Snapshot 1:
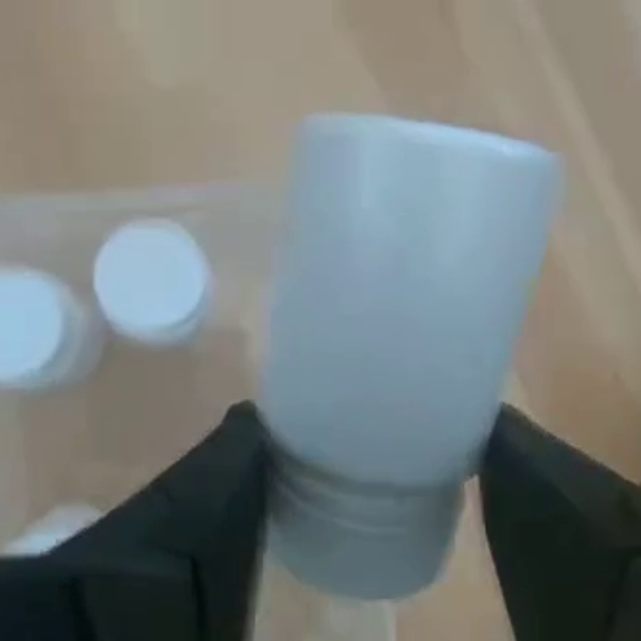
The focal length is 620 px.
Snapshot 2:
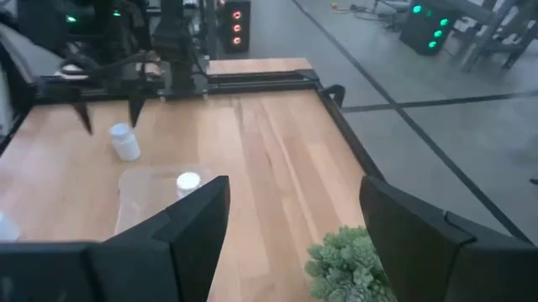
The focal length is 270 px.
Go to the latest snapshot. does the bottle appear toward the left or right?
left
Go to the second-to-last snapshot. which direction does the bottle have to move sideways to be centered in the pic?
left
